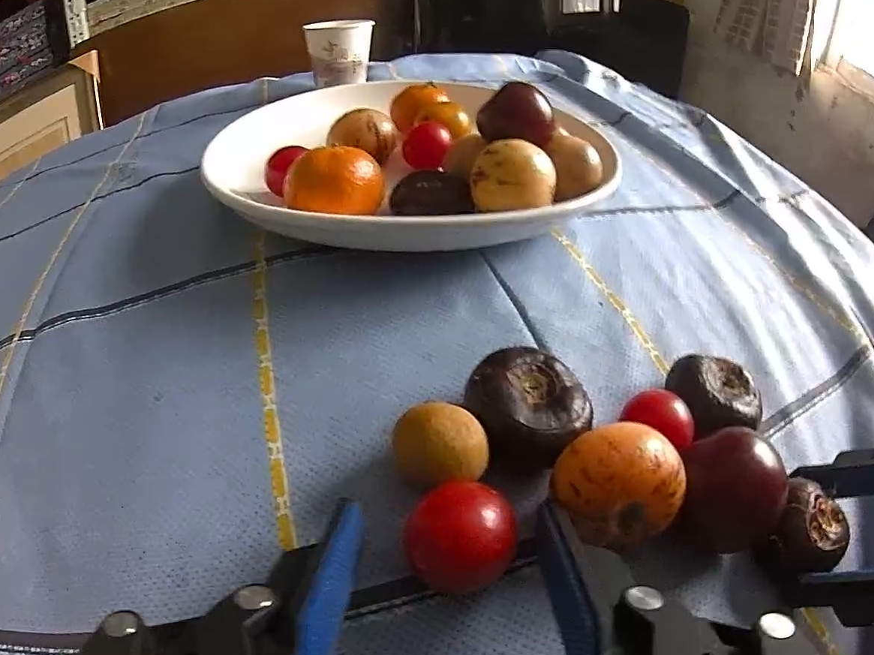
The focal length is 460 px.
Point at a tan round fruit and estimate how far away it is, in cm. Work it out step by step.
Pixel: (440, 442)
Edge pixels: (393, 451), (486, 434)
Apparent size = √((486 - 393)² + (451 - 434)²) = 95 px
Actual size ≈ 2.7 cm
Depth = focal length · actual size / apparent size = 460 · 2.7 / 95 = 13.1 cm
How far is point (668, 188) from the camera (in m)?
0.301
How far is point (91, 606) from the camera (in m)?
0.104
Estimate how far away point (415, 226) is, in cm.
17.1
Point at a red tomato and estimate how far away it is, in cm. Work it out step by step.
Pixel: (461, 533)
Edge pixels: (403, 537), (516, 537)
Apparent size = 516 - 403 = 113 px
Actual size ≈ 2.8 cm
Depth = focal length · actual size / apparent size = 460 · 2.8 / 113 = 11.4 cm
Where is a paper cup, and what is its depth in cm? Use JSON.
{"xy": [340, 46], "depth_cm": 34.8}
